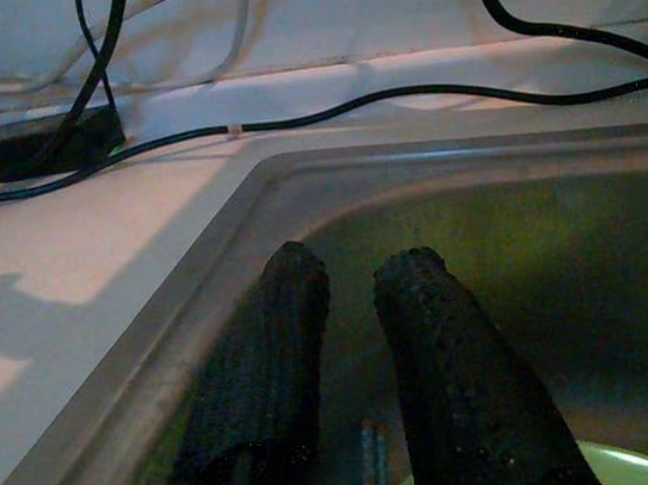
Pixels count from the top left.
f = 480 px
Farther one, point (112,129) or point (414,35)? Tell me briefly.
Point (112,129).
Point (488,78) and point (158,70): which is further from the camera? Tell me briefly.
point (158,70)
What distance is point (629,110) from the camera at (centimetres)? Answer in a sentence.
Its depth is about 26.7 cm.
What's the distance to point (427,118) from the camera position (centimetres)? Tell me briefly.
30.7 cm from the camera.
Please compute the straight-line distance between point (112,129) and point (158,70). (in centimetres) Answer in a sentence.
The distance is about 5.7 cm.
Find the depth of point (479,198). (in centimetres) Answer in a sentence.
It's roughly 24.3 cm from the lens.
